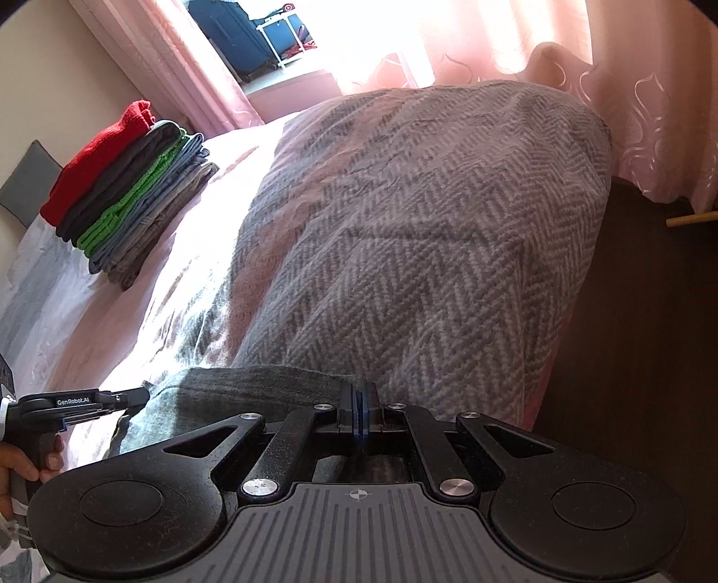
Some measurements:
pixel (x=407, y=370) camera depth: 15.8 cm.
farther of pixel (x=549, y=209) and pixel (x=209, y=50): Pixel (x=209, y=50).
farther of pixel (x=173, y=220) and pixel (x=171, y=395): Pixel (x=173, y=220).
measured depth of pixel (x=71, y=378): 42.9 cm.
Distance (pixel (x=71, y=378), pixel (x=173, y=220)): 34.4 cm.
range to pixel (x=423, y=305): 17.1 cm.
